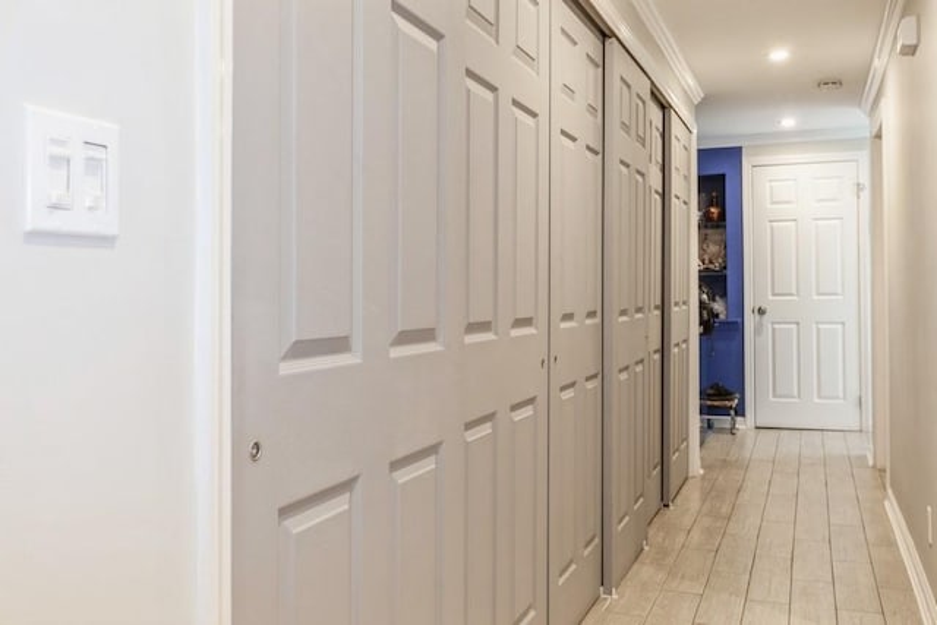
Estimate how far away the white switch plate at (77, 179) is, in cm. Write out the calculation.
Edge pixels: (73, 114), (73, 236)
Physical size ≈ 12.1 cm
Size in the image = 236 − 114 = 122 px
Focal length ≈ 830 px
Distance = focal length × physical size / size in the image = 830 × 12.1 / 122 = 82.3 cm
